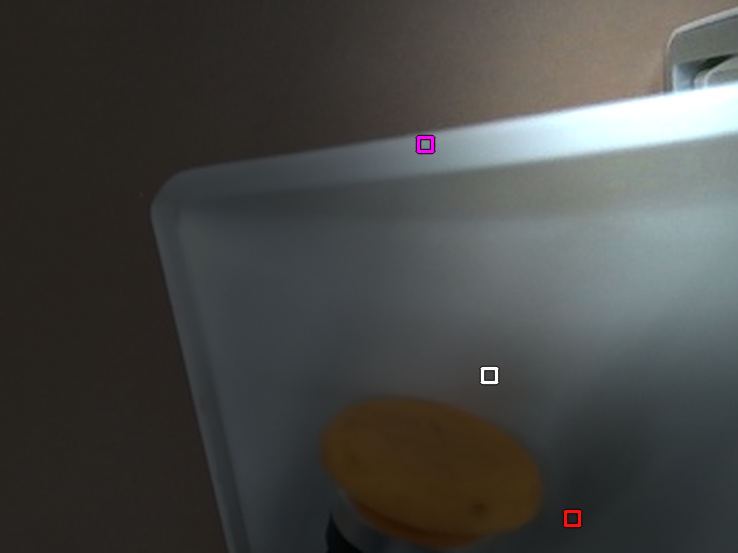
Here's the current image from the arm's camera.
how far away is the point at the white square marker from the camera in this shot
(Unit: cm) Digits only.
15.2
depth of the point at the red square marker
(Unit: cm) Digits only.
16.5
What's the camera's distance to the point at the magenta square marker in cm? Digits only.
10.3
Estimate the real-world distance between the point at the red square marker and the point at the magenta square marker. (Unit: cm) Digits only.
9.7
